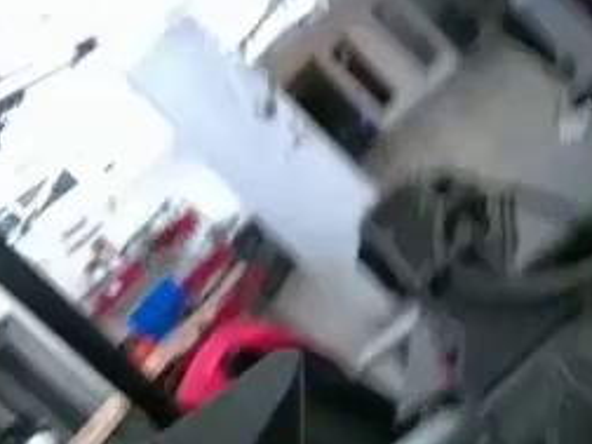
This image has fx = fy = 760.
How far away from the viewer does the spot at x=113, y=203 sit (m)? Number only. 4.646
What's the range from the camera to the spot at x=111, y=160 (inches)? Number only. 182.3
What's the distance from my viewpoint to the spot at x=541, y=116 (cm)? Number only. 509.9
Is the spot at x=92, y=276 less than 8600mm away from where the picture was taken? yep
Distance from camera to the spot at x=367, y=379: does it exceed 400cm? nope
